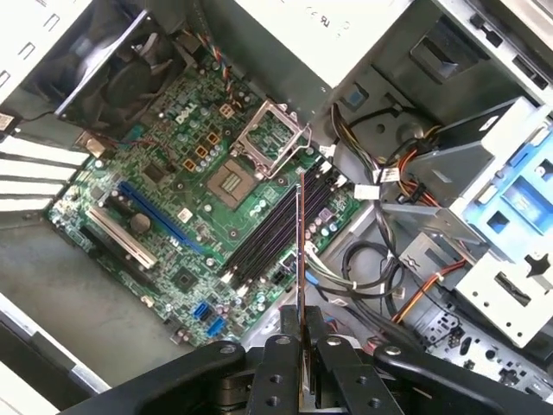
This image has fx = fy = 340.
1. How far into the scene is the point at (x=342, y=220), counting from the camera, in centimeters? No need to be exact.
The z-distance from the camera to the point at (x=342, y=220) is 36 centimeters.
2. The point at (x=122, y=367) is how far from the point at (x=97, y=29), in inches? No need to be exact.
Measured point to point, the point at (x=97, y=29) and the point at (x=122, y=367) are 10 inches apart.
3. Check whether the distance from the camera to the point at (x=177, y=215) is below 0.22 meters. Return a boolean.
false
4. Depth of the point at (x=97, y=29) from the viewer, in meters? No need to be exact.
The range from the camera to the point at (x=97, y=29) is 0.21 meters.
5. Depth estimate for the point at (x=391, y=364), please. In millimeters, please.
The range from the camera to the point at (x=391, y=364) is 102 millimeters.
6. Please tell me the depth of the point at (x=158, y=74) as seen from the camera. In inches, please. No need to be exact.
Seen from the camera, the point at (x=158, y=74) lies at a depth of 11 inches.
